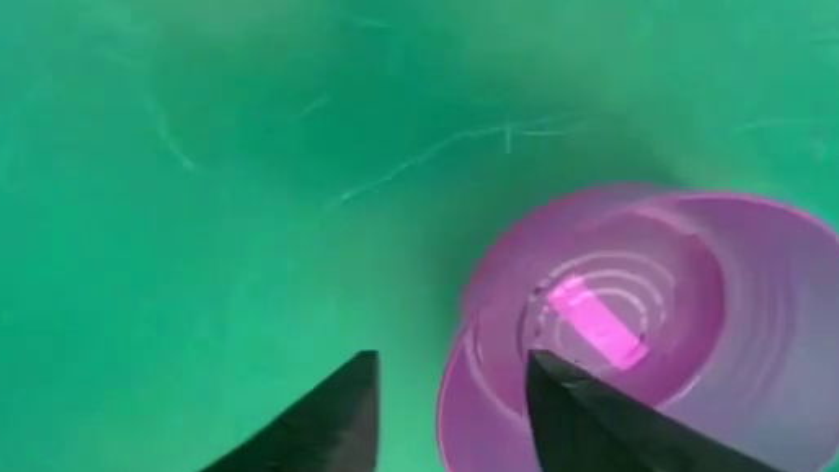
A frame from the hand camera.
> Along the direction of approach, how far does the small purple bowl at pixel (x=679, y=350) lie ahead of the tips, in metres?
0.065
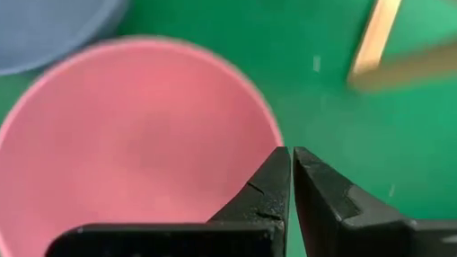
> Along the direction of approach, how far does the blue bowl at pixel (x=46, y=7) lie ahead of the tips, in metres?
0.140
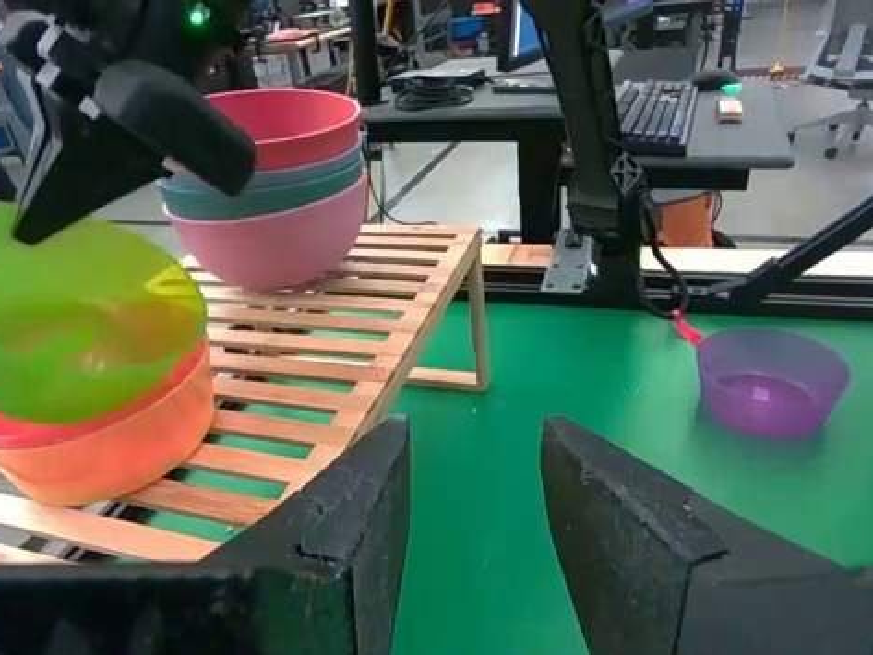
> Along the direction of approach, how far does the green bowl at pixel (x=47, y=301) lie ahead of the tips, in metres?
0.160
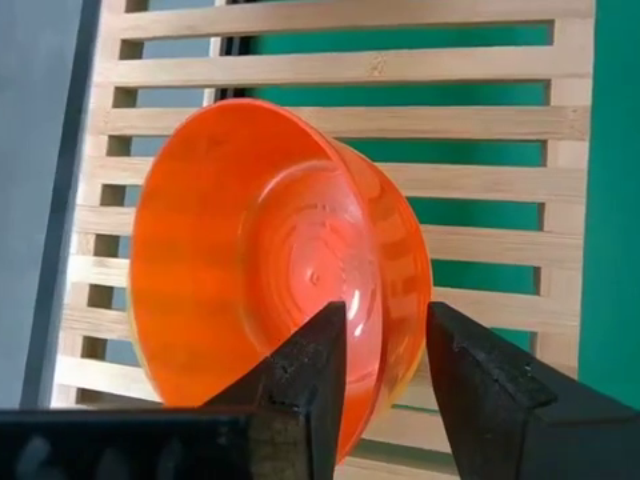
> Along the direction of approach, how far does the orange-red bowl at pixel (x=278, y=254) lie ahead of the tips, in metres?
0.068
